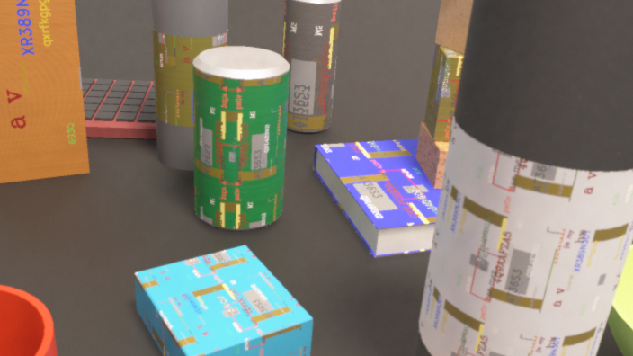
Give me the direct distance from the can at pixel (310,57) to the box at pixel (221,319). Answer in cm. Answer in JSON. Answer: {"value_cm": 33.4}
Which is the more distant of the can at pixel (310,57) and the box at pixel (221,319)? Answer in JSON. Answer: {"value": "can"}
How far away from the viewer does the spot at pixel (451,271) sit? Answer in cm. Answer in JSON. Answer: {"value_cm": 30.3}
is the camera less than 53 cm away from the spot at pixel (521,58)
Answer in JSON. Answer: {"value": true}
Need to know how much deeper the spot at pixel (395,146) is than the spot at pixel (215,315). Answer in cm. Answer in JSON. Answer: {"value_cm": 23.3}
